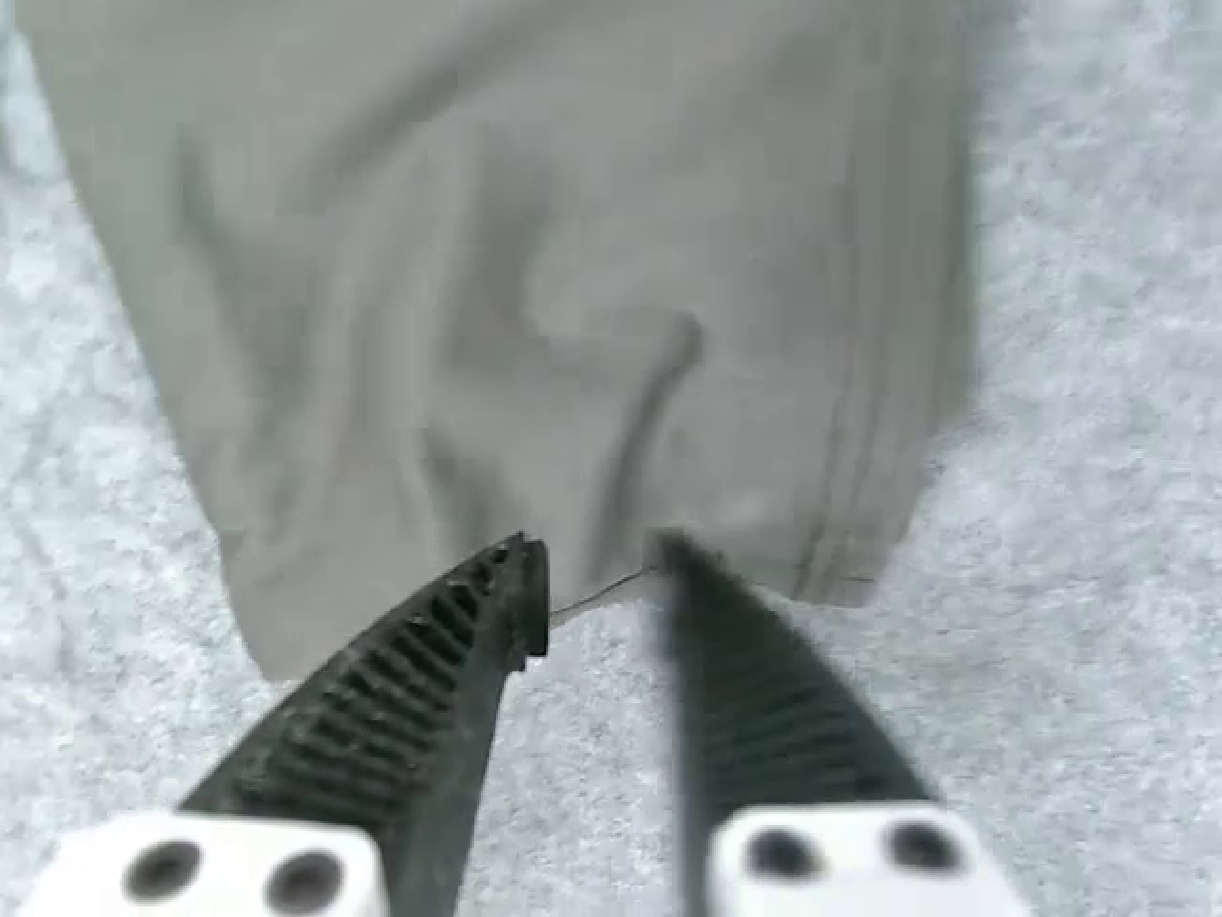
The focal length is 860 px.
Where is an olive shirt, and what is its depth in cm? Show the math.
Location: (535, 287)
Edges: (140, 340), (969, 340)
Apparent span = 969 - 140 = 829 px
Real span ~ 19.2 cm
Depth = focal length * real span / apparent span = 860 * 19.2 / 829 = 19.9 cm
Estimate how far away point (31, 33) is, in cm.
17.7
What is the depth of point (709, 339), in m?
0.203
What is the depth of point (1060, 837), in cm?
25.3
